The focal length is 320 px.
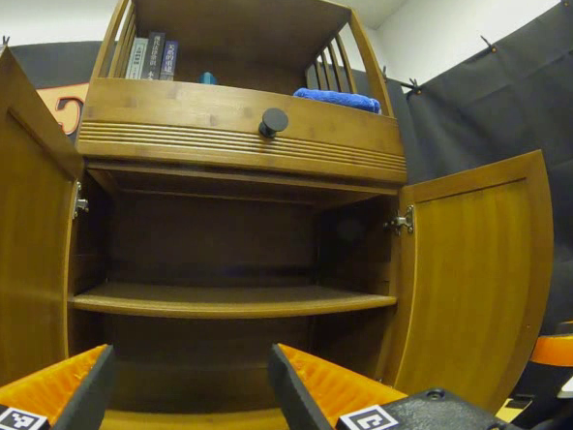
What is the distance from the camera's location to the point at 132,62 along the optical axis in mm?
557

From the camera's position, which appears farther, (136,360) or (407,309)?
(136,360)

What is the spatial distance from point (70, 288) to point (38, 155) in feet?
0.665

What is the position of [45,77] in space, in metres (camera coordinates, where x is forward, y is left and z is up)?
(0.722, 0.788, 0.544)

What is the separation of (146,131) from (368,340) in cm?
60.0

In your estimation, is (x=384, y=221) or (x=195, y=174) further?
(x=384, y=221)

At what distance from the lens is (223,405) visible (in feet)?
1.763

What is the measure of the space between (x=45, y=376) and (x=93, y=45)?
1.225m

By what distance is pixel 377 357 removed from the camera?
54.3 cm

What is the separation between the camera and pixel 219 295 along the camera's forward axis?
0.526 m

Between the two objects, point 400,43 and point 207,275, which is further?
point 400,43

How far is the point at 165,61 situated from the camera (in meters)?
0.586

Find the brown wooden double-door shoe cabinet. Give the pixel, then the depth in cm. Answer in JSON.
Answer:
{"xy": [246, 136], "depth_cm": 43.4}

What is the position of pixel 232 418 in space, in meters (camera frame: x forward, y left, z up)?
(0.481, 0.065, -0.453)

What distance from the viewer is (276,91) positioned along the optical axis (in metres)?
0.893

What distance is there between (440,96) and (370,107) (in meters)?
0.856

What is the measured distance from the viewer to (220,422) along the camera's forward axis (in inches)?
18.05

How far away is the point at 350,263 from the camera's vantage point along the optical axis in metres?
0.681
